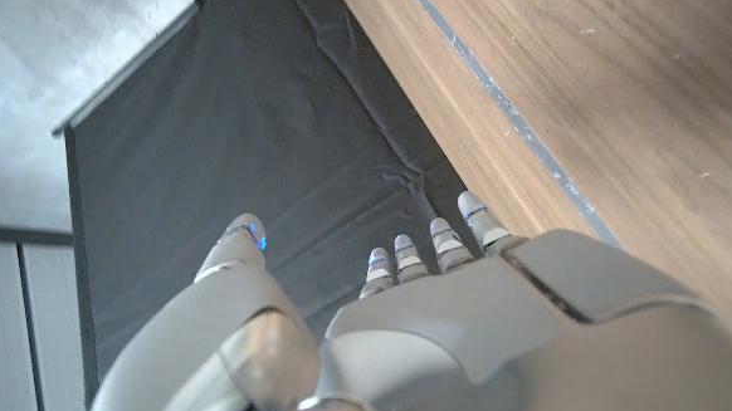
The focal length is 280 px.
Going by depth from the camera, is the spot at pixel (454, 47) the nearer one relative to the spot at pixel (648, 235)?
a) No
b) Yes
a)

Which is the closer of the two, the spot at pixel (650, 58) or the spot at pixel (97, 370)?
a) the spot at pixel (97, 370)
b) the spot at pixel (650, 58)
b)

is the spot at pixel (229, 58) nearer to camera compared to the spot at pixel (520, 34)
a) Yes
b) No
b)

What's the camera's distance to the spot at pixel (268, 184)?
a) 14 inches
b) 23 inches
b)

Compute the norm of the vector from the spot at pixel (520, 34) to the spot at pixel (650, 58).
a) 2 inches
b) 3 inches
b)

